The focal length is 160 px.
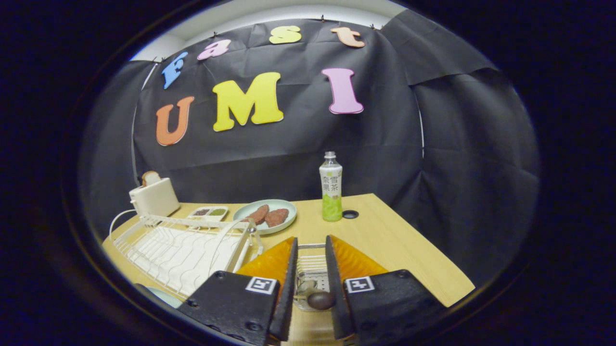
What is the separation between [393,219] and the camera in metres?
0.361

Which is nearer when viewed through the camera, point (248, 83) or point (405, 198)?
point (248, 83)

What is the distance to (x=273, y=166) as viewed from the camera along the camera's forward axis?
0.635 metres

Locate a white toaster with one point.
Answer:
(154,196)

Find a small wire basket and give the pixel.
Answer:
(311, 263)

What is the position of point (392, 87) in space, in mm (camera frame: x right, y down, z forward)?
(403, -520, 570)

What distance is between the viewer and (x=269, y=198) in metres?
0.663

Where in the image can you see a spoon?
(321, 301)

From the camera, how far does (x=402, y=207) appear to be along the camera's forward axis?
70.0 cm

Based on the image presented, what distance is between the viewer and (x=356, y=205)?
49.0 centimetres

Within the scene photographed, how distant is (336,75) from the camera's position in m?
0.558

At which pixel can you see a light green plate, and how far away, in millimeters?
[255, 207], 511 millimeters

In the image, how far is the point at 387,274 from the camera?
6.3 centimetres

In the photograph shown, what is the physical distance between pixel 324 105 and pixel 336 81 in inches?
6.40

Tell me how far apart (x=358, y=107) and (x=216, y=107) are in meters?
0.657

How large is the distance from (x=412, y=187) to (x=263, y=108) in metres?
0.833

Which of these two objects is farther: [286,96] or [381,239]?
[286,96]

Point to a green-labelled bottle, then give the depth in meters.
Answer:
(331, 192), 0.380 meters

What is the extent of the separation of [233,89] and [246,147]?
0.346 metres

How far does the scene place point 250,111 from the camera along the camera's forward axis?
57.9 centimetres

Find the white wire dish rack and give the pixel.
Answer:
(183,247)

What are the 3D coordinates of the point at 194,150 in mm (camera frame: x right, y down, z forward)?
(-576, -148, 581)

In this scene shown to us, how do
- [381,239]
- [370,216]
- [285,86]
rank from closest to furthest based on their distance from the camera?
[381,239] → [370,216] → [285,86]
